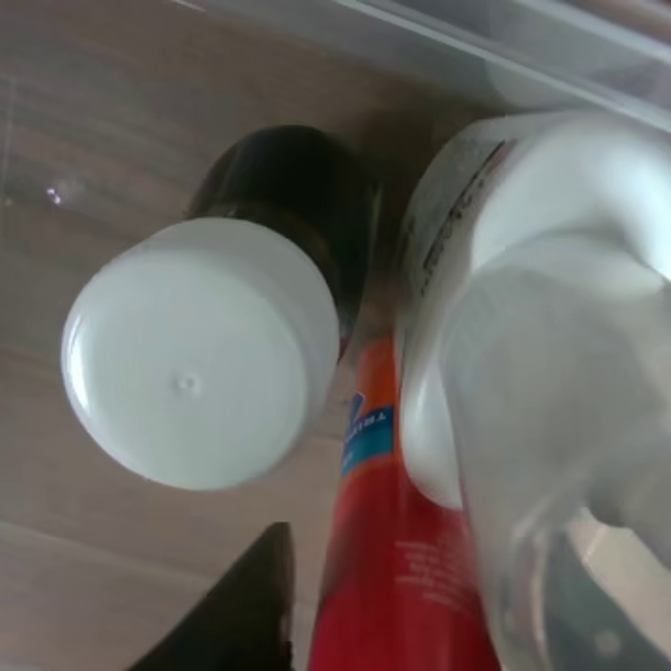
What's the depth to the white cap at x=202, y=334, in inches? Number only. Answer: 2.5
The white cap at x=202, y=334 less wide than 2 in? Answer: Yes
